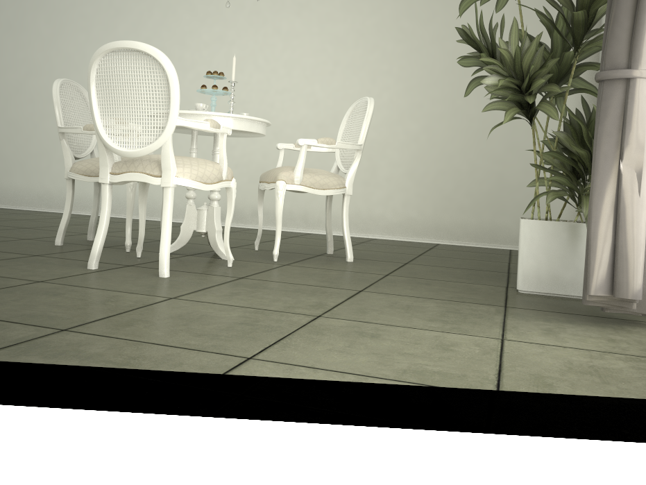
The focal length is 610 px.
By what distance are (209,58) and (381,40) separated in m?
1.81

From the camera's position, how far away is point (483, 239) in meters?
5.47

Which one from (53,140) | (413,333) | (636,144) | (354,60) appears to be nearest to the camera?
(413,333)

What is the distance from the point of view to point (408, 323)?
2.15 m

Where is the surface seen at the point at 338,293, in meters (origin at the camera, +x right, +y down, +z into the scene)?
(0.07, 0.22, 2.68)

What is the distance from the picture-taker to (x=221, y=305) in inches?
89.4

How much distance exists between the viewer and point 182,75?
20.5 ft

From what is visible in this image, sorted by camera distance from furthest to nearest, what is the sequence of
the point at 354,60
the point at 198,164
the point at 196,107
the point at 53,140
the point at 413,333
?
the point at 53,140
the point at 354,60
the point at 196,107
the point at 198,164
the point at 413,333

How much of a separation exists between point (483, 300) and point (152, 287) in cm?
141

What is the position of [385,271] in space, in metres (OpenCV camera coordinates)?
(0.35, 0.16, 3.46)

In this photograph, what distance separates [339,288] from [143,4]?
4.91m

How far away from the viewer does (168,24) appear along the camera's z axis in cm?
627

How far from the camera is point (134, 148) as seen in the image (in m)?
2.82

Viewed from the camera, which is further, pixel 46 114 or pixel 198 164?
pixel 46 114

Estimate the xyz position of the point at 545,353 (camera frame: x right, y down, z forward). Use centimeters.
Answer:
(66, 32, 186)

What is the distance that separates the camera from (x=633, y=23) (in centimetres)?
208

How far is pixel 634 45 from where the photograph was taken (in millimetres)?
2107

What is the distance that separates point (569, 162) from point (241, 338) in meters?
1.83

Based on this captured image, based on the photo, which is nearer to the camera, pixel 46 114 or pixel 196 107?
pixel 196 107

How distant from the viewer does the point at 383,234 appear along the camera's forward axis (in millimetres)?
5742

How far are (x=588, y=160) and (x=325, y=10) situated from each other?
3.71 metres

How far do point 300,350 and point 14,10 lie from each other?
6.90 m

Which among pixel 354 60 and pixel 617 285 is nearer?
pixel 617 285
